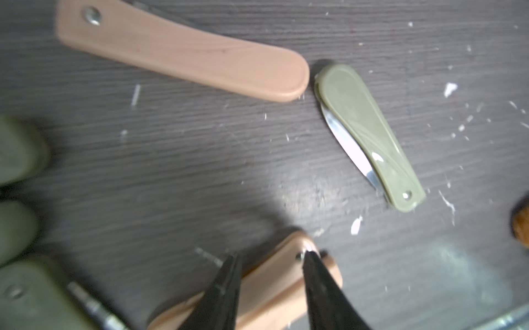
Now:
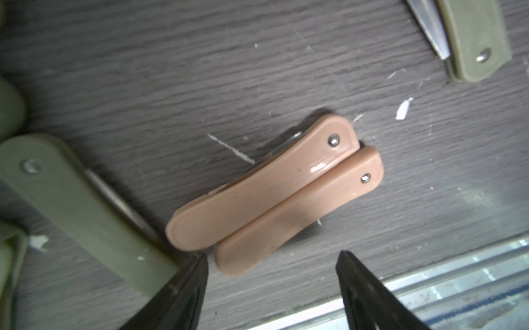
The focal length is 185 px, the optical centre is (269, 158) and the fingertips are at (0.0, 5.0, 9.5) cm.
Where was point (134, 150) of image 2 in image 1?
[125, 261]
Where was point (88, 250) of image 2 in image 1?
out of view
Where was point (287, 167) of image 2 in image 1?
[261, 278]
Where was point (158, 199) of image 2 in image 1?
[138, 305]
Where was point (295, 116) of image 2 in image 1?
[270, 233]
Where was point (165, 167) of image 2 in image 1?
[151, 276]
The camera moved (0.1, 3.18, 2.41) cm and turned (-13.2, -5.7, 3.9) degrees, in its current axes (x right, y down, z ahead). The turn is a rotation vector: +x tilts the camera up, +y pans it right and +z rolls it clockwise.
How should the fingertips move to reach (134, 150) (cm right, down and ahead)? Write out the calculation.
In image 1: (125, 261)
Lens distortion: small, but non-square pixels can throw off triangulation
Depth by eye ~ 7.8 cm
Right of the camera = (x - centre x) * depth / focal length = (134 - 269) * 7.8 / 185 = -5.7 cm
Down from the camera = (y - centre y) * depth / focal length = (150 - 158) * 7.8 / 185 = -0.3 cm
Offset = (right, down, depth) - fingertips = (-5.7, -0.3, 7.8) - (0.0, 5.0, 9.5) = (-5.7, -5.3, -1.7) cm
Is that point where the fingertips would close? no
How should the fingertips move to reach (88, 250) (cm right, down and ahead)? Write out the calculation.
In image 1: out of view, so can't triangulate
Depth by eye ~ 8.3 cm
Right of the camera ~ -8.1 cm
Down from the camera ~ 3.9 cm
Offset = (right, down, depth) - fingertips = (-8.1, 3.9, 8.3) - (0.0, 5.0, 9.5) = (-8.1, -1.1, -1.2) cm
Is that point where the fingertips would close? no
